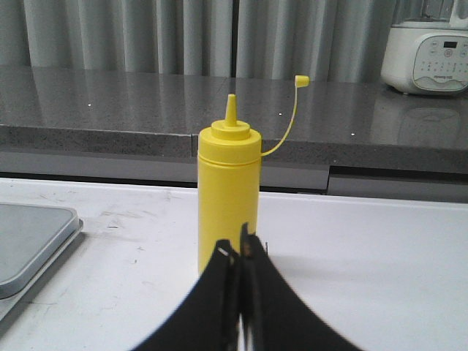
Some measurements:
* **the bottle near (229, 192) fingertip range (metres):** 0.220
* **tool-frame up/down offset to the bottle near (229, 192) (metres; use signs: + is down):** 0.069
